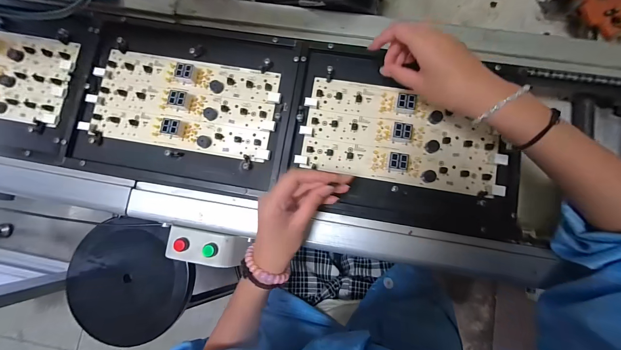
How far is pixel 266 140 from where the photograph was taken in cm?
37.1

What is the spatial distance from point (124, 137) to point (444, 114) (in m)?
0.447

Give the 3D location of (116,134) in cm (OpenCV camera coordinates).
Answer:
(-27.8, -5.8, 37.9)

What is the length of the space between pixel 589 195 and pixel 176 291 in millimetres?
754

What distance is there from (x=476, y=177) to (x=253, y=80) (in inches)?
13.13

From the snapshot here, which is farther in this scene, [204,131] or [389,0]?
[389,0]

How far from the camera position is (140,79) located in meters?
0.389

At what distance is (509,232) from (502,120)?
0.162 meters

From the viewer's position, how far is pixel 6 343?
42.99 inches

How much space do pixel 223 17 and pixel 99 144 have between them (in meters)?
0.255

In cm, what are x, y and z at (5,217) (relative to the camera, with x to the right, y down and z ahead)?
(-130.3, 18.0, 113.4)

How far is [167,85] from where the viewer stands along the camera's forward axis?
0.385m

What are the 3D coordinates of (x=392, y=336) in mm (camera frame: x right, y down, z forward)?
(133, 261, 430)

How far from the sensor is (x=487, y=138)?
1.157 feet

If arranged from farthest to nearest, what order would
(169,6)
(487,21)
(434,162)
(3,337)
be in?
1. (3,337)
2. (487,21)
3. (169,6)
4. (434,162)

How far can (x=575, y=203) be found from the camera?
279mm

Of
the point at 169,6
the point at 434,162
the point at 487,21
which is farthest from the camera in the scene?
the point at 487,21

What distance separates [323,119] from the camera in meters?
0.371

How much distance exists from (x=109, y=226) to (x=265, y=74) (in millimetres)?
615

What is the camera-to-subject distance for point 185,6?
39.6 cm

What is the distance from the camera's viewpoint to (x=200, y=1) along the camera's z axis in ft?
1.299

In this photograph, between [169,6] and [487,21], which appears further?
[487,21]

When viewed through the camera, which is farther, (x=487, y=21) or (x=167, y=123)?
(x=487, y=21)
